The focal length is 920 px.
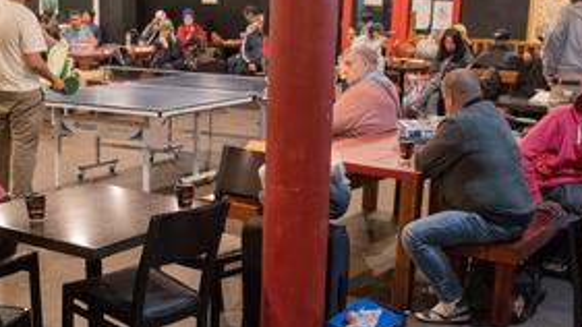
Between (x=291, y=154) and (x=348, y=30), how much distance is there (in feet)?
42.5

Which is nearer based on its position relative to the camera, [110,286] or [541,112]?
[110,286]

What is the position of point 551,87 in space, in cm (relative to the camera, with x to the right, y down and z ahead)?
(217, -62, 786)

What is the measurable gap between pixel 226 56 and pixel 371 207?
10.2m

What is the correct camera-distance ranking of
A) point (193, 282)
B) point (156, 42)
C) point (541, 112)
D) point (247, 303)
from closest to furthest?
point (247, 303) → point (193, 282) → point (541, 112) → point (156, 42)

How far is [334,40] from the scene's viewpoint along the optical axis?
3.68 meters

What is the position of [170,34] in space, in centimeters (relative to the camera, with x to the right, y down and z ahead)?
(-187, -200, 1434)

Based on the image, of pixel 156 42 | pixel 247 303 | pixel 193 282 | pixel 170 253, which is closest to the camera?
pixel 170 253

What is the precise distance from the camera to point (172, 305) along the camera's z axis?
11.4 feet

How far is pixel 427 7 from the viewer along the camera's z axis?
1597 centimetres

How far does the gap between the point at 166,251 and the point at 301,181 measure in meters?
0.74

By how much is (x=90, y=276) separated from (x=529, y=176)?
107 inches

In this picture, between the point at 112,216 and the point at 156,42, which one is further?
the point at 156,42

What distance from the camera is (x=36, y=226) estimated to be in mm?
3449

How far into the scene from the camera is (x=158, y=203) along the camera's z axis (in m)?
3.93

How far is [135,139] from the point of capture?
8750mm

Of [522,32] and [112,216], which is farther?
[522,32]

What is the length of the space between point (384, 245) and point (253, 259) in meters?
2.33

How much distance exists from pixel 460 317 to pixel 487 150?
2.87ft

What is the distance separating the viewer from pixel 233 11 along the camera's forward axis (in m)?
17.8

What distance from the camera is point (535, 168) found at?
551cm

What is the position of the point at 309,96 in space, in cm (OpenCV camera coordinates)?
(7, -26, 368)

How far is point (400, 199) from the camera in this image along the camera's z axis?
17.2 feet
